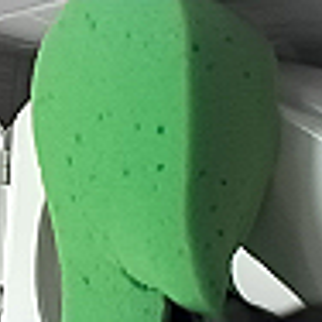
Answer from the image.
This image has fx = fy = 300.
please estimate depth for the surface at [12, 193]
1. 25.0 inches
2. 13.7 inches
2. 13.7 inches

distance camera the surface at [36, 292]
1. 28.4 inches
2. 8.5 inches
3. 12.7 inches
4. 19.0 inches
3. 12.7 inches

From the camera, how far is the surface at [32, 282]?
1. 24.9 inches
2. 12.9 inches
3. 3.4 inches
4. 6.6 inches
2. 12.9 inches

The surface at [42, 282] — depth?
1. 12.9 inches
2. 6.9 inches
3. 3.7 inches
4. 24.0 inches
1. 12.9 inches

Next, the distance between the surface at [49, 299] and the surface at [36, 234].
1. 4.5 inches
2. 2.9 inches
2. 2.9 inches

